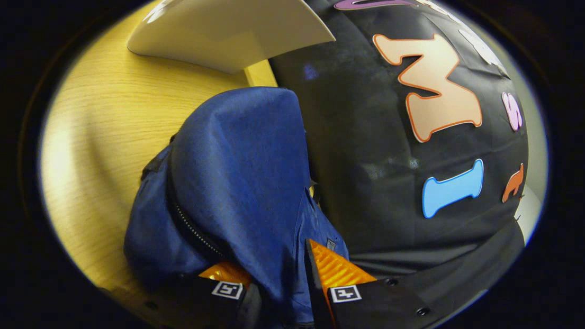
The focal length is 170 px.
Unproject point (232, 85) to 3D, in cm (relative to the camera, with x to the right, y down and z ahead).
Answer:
(-9.6, -14.1, 23.0)

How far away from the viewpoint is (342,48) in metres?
0.374

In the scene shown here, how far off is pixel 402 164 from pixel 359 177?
0.459 ft

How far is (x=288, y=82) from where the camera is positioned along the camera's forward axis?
1.535 feet

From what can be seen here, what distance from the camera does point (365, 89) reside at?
1.295ft

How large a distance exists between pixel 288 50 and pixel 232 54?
8.1 cm

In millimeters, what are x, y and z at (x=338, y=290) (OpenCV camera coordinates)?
(22, 69, 58)

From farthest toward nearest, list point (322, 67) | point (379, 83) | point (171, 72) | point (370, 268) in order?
point (370, 268) > point (322, 67) > point (379, 83) > point (171, 72)

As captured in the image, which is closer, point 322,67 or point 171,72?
point 171,72

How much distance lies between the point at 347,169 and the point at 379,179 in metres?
0.103

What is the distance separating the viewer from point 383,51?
1.060 feet

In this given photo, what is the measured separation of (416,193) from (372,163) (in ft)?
0.621

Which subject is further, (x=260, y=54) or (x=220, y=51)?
(x=260, y=54)

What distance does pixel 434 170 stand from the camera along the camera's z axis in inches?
15.03

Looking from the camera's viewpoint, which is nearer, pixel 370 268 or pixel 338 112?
pixel 338 112

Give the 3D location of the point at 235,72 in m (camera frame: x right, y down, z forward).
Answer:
(-0.091, -0.167, 0.223)

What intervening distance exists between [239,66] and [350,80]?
326mm

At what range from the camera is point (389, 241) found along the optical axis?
49.7 centimetres

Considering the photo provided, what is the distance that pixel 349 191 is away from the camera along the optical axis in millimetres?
493

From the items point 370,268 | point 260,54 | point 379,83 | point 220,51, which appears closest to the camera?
point 220,51

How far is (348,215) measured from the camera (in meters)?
0.516

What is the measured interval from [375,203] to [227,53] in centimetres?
55.2

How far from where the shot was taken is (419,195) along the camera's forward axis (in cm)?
41.9
